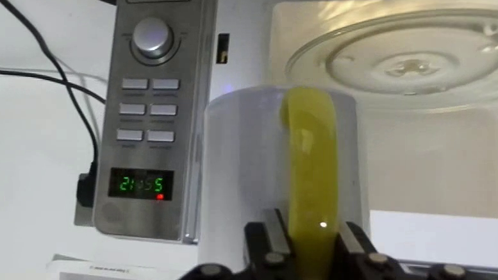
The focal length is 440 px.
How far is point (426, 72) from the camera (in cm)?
48.3
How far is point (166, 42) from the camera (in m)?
0.358
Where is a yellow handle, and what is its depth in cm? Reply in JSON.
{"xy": [313, 159], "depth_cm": 14.8}
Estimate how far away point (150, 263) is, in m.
0.680
